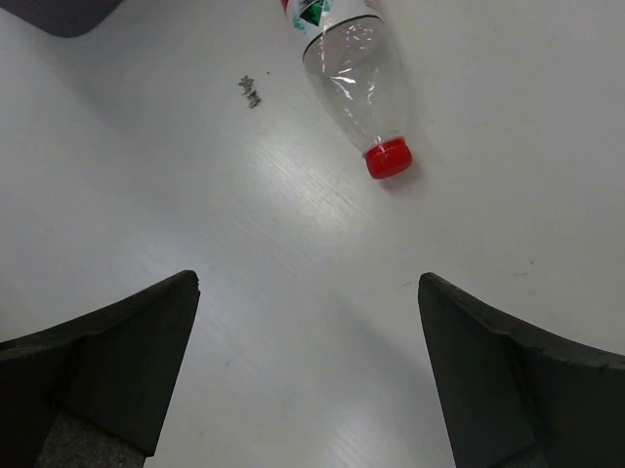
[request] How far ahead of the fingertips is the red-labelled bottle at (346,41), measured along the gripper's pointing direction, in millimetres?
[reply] about 183 millimetres
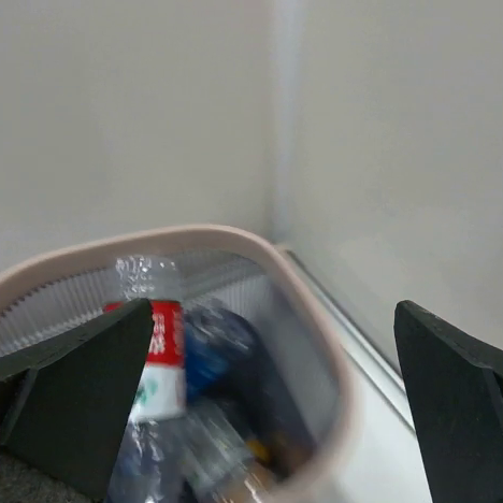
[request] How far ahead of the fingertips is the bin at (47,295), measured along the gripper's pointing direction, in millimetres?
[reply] about 121 millimetres
